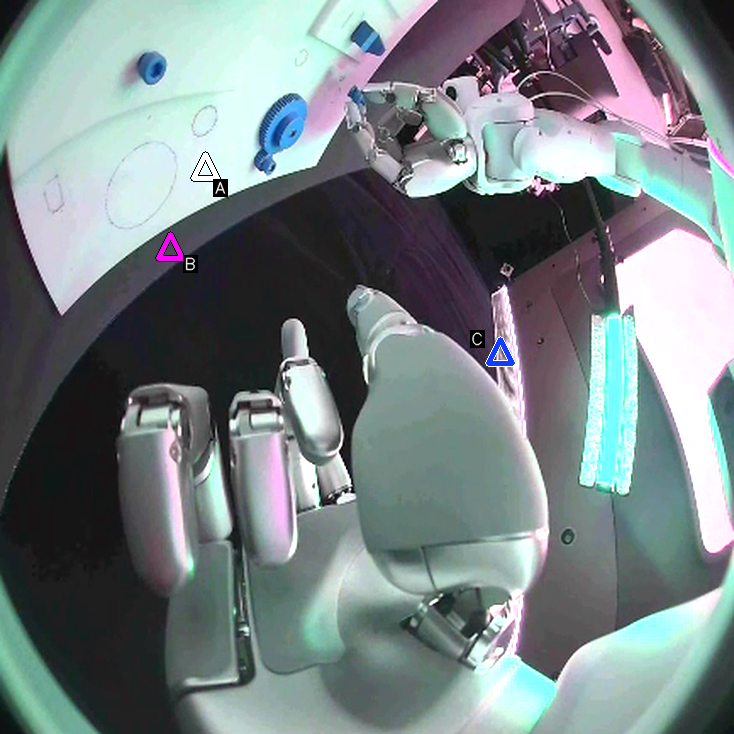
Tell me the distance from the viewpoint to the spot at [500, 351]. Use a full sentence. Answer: The spot at [500, 351] lies at roughly 241.7 centimetres from the camera.
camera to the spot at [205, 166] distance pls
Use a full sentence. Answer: The spot at [205, 166] lies at roughly 14.7 centimetres from the camera.
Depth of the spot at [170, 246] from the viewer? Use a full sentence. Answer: From where the picture was taken, the spot at [170, 246] is about 19.0 centimetres away.
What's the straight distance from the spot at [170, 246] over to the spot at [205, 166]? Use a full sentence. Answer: Between the spot at [170, 246] and the spot at [205, 166], the distance is 9.7 centimetres.
